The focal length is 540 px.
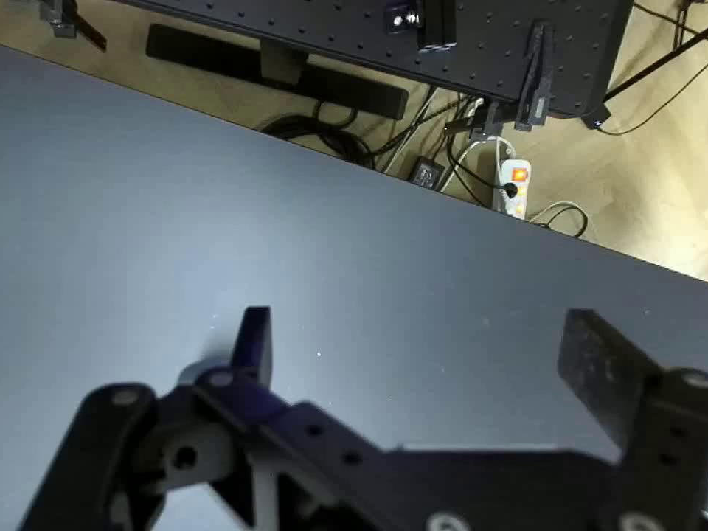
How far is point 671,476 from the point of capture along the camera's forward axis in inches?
3.30

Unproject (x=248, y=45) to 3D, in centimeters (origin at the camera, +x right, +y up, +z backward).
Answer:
(-25.7, 53.8, -131.0)

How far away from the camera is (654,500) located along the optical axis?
0.077 m

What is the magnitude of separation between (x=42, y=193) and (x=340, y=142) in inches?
37.47

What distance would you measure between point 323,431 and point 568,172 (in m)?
1.643

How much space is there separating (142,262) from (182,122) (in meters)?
0.150

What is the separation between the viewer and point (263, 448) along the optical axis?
0.297 feet

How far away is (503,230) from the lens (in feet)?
2.001

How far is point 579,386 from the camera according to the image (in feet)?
0.502

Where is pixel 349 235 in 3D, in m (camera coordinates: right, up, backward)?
(-0.006, 0.032, -0.582)

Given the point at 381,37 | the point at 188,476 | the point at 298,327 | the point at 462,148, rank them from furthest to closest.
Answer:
the point at 462,148
the point at 298,327
the point at 381,37
the point at 188,476

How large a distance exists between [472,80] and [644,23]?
123.7cm

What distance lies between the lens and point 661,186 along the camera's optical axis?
1.641 m

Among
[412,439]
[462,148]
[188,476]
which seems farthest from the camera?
[462,148]

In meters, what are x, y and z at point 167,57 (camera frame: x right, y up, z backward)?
(-0.453, 0.505, -1.290)

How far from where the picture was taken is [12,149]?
1.669ft

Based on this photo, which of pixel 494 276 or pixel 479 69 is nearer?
pixel 479 69

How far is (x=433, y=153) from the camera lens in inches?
57.70

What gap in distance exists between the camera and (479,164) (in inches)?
59.42

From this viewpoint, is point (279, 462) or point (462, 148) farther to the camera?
point (462, 148)

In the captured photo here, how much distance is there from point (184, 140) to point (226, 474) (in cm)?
47.6

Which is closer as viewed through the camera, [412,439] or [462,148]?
[412,439]

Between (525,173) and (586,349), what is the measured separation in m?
1.439
